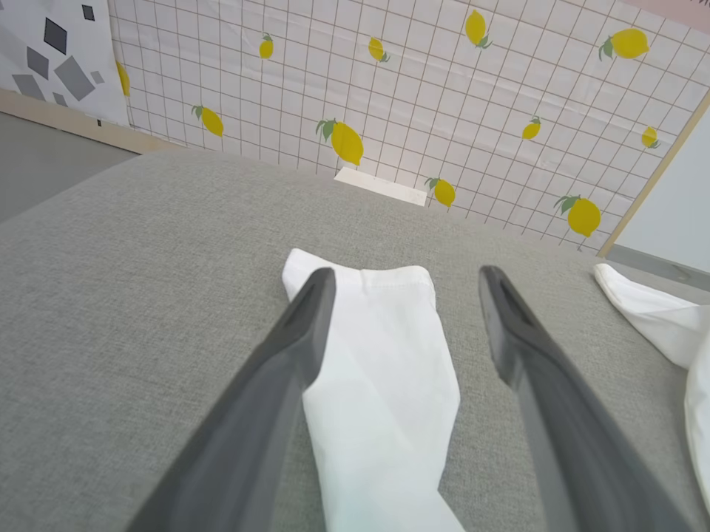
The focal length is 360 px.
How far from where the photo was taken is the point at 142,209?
0.936 feet

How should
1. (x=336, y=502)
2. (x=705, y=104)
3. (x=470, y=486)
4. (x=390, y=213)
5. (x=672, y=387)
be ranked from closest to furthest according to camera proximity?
1. (x=336, y=502)
2. (x=470, y=486)
3. (x=672, y=387)
4. (x=390, y=213)
5. (x=705, y=104)

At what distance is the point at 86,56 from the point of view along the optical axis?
871 millimetres

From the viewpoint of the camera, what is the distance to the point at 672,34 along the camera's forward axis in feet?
1.823

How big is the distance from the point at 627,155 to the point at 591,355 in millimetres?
693

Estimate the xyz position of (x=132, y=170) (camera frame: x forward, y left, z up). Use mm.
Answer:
(340, 200, 88)

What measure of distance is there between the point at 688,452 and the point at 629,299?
0.426ft

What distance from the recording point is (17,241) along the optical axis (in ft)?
0.808

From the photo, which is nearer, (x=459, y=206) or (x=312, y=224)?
(x=312, y=224)

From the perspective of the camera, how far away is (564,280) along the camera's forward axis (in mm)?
297

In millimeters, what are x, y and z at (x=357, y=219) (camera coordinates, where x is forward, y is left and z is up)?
(316, -3, 41)

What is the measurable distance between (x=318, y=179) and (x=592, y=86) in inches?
24.36

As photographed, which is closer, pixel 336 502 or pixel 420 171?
pixel 336 502

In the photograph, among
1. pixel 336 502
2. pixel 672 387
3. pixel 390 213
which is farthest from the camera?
pixel 390 213

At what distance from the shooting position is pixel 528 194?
0.798 metres

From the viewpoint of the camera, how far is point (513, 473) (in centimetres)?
16.3

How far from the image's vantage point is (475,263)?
291 millimetres

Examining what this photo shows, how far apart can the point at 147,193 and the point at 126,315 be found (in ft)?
0.451

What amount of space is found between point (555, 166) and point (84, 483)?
86.6 cm

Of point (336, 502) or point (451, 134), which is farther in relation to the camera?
point (451, 134)

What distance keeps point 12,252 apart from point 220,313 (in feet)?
0.473

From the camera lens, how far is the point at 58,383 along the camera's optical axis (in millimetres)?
172

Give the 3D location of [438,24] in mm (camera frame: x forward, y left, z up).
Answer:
(650, -160, 463)
